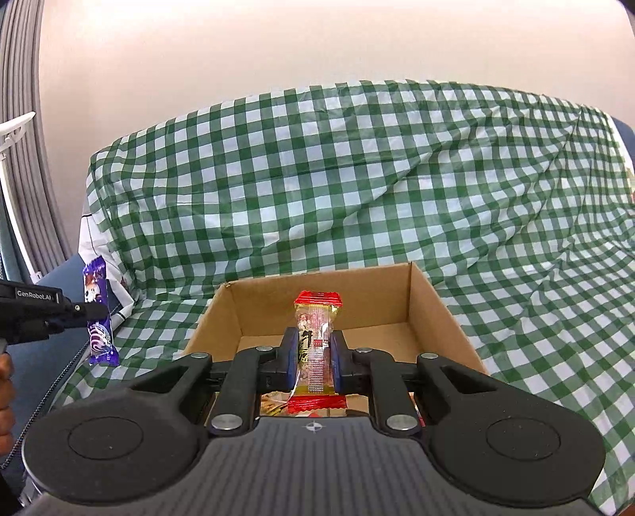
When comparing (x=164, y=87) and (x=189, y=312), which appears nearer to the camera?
(x=189, y=312)

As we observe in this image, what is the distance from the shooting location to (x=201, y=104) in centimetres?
70.0

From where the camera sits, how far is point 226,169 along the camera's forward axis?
2.074 feet

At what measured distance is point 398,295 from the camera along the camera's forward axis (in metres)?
0.43

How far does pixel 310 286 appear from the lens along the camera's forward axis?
0.42 m

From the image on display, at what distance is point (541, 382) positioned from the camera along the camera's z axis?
30.7 centimetres

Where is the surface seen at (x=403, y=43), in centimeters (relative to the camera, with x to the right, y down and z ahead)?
(24.7, -62.6, 63.0)

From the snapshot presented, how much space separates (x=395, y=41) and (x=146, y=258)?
0.88 metres

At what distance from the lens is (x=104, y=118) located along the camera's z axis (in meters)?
0.70

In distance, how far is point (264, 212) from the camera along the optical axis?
64.0 cm

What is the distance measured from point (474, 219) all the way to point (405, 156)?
0.682ft

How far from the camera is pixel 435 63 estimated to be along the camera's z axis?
64.8cm

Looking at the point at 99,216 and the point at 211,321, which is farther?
the point at 99,216

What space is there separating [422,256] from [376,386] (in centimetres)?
54.9

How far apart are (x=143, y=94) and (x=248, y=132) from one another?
1.417 ft

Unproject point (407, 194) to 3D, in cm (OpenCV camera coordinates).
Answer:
(20.7, -16.1, 62.9)

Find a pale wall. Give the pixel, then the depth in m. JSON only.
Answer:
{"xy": [278, 48], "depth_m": 0.644}

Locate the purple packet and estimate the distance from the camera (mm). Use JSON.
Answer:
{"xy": [101, 339], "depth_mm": 227}
